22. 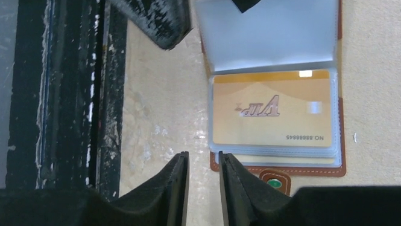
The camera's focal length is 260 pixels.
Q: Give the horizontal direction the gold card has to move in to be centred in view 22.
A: left
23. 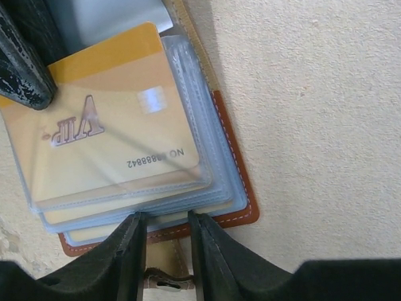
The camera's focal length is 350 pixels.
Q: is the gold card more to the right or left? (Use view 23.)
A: left
